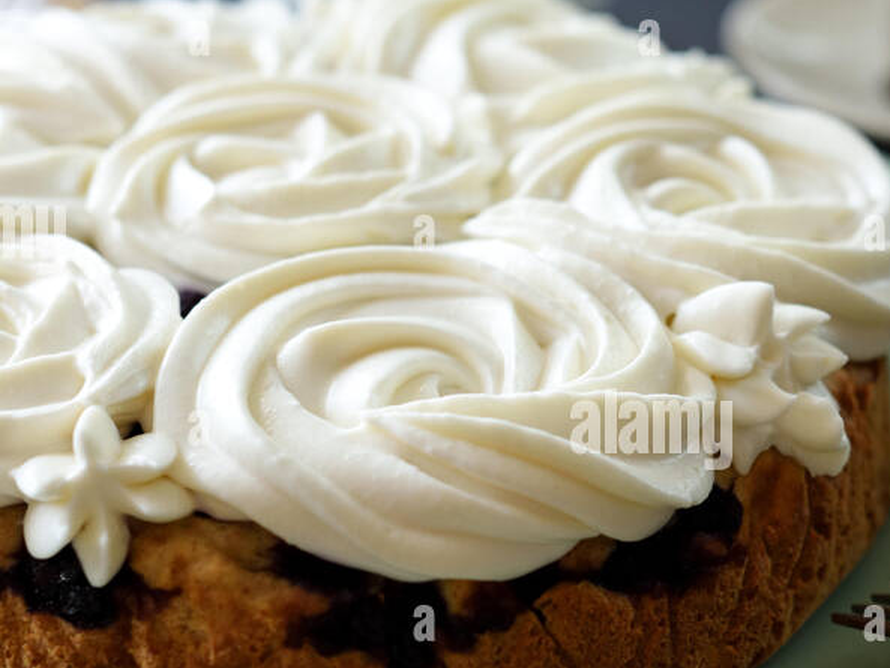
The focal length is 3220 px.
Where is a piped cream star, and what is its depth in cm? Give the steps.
Location: (98, 494)
Edge pixels: (26, 542), (174, 445)
Apparent span = √((174 − 26)² + (542 − 445)²) = 177 px
Real span ≈ 2.6 cm
Depth = focal length × real span / apparent span = 3220 × 2.6 / 177 = 47.3 cm
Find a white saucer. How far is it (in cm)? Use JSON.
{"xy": [853, 83], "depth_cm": 70.2}
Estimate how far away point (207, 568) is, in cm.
47.4
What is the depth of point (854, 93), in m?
0.697
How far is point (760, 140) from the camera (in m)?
0.562
